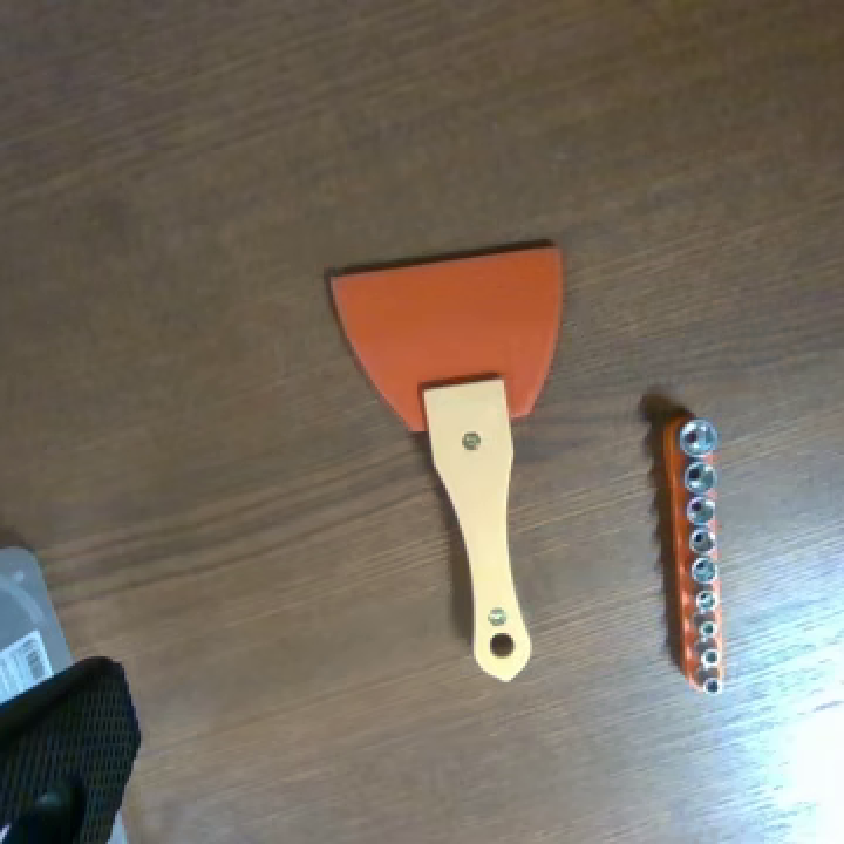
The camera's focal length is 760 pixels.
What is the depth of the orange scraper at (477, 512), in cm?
32.6
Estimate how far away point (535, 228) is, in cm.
33.1
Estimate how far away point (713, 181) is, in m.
0.332
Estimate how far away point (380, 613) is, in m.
0.340
